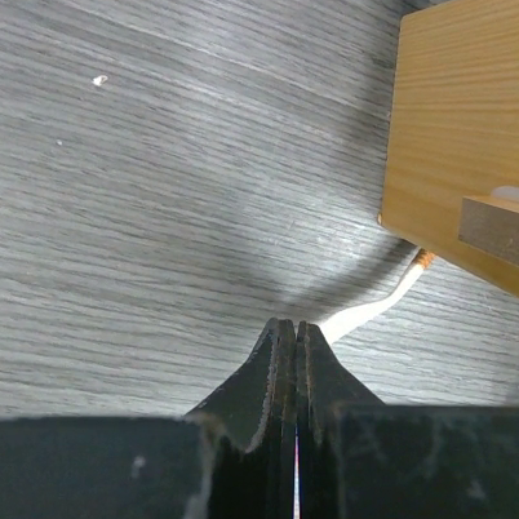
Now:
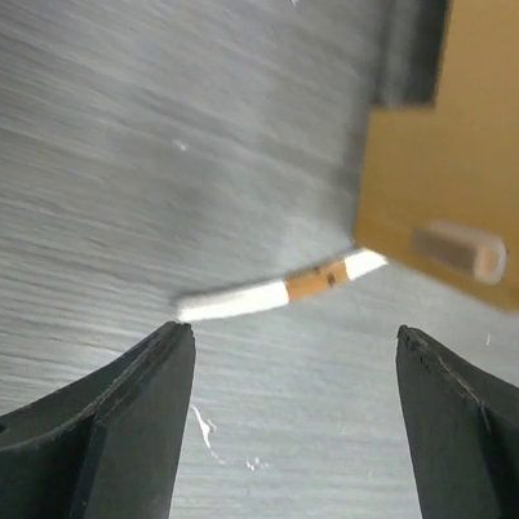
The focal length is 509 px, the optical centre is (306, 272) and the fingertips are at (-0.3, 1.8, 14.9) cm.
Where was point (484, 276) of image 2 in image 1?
out of view
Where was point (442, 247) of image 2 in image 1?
[518, 229]
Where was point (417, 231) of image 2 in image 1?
[471, 203]
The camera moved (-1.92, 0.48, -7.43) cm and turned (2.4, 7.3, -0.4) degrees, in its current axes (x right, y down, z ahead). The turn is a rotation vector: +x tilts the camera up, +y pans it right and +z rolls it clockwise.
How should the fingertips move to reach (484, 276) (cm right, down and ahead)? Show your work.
Same point in image 1: out of view, so can't triangulate
Depth by eye ≈ 15.4 cm
Right of the camera = (x − centre x) × depth / focal length = (484 − 306) × 15.4 / 509 = 5.4 cm
Down from the camera = (y − centre y) × depth / focal length = (276 − 272) × 15.4 / 509 = 0.1 cm
Offset = (right, down, depth) − fingertips = (5.4, 0.1, 15.4) − (-0.3, 1.8, 14.9) = (5.7, -1.7, 0.5) cm
Between the fingers? no
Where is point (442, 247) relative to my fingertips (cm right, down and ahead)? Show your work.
Same point in image 1: (518, 229)
Lens distortion: small
Without the rotation = (518, 229) rotated by (-2.4, -7.3, 0.4) degrees = (445, 253)
Parallax in y = 253 − 247 = 6 px, too small to triangulate
Depth by eye ≈ 16.6 cm
Right of the camera = (x − centre x) × depth / focal length = (442 − 306) × 16.6 / 509 = 4.4 cm
Down from the camera = (y − centre y) × depth / focal length = (247 − 272) × 16.6 / 509 = -0.8 cm
Offset = (right, down, depth) − fingertips = (4.4, -0.8, 16.6) − (-0.3, 1.8, 14.9) = (4.7, -2.6, 1.7) cm
Between the fingers? no
